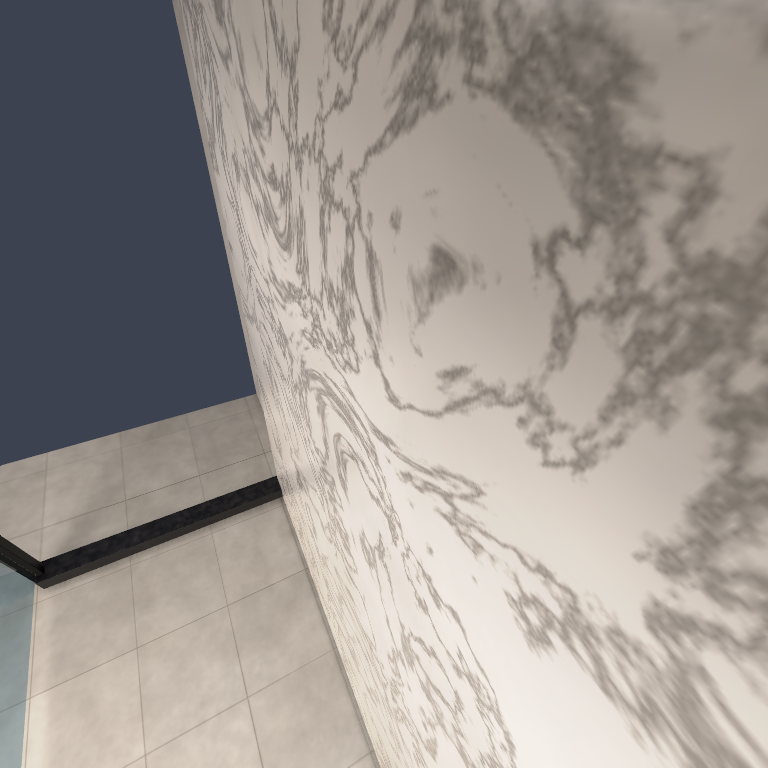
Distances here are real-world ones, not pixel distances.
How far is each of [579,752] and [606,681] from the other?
109mm

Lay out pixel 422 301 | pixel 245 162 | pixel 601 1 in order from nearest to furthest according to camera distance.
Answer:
1. pixel 601 1
2. pixel 422 301
3. pixel 245 162

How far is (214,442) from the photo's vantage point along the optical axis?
289.9cm

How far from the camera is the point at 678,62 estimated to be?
137mm

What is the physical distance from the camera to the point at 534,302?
8.84 inches

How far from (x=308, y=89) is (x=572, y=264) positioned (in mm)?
389

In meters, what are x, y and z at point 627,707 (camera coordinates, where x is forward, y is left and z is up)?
(0.248, -0.155, -0.205)

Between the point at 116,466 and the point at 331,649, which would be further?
the point at 116,466

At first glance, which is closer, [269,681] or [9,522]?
[269,681]

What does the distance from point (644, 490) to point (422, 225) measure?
0.230 meters

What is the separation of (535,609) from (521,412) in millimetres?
170

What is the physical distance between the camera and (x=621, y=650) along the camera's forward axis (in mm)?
239

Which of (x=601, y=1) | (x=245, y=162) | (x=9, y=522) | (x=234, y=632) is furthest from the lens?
(x=9, y=522)

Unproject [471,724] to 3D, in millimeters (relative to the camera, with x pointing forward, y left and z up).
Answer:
(520, -116, -453)

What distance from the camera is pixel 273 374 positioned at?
4.398ft

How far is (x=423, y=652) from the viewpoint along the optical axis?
0.630 meters

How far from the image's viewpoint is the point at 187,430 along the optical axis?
2.950 m

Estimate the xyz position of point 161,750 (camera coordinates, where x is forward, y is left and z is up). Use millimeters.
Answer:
(1759, 1003, -1652)

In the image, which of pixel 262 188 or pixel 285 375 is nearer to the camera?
pixel 262 188

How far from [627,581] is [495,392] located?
13.4 centimetres

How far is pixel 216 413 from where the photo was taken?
10.120ft

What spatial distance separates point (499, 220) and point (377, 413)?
32.2 centimetres

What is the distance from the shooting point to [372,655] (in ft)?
3.618
